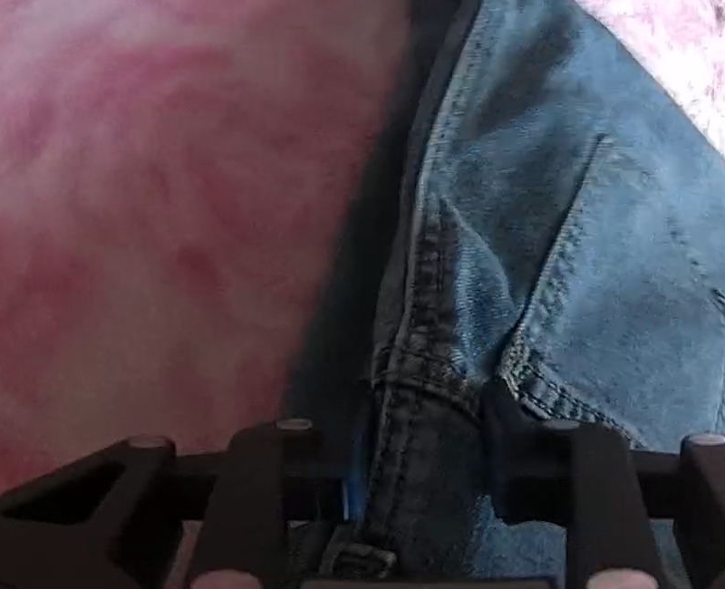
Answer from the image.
<question>In terms of distance to the camera, which is greater: point column 328, row 68 or point column 240, row 413? Answer in a sentence.</question>
<answer>Point column 328, row 68 is the farther one.</answer>
<question>Which one is less deep in the scene, point column 599, row 473 or point column 652, row 204? Answer in a sentence.</question>
<answer>That would be point column 599, row 473.</answer>
<question>How do point column 127, row 158 and point column 705, row 90 compare, which is closer to the camera? Answer in a sentence.</question>
<answer>Point column 127, row 158 is in front.</answer>
